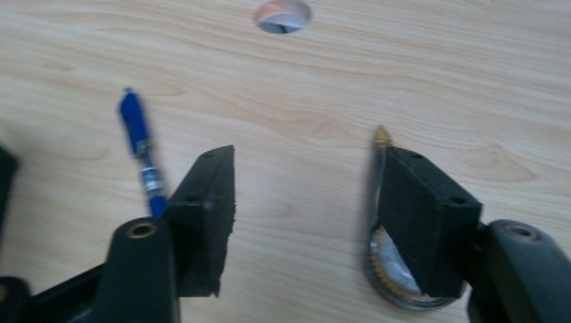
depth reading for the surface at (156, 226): 7 centimeters
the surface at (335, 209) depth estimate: 19 centimeters
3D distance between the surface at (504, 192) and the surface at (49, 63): 33 centimeters
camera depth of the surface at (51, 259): 18 centimeters
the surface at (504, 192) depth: 19 centimeters
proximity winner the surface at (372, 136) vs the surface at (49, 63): The surface at (372, 136)
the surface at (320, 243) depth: 18 centimeters
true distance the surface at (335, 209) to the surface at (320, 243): 2 centimeters
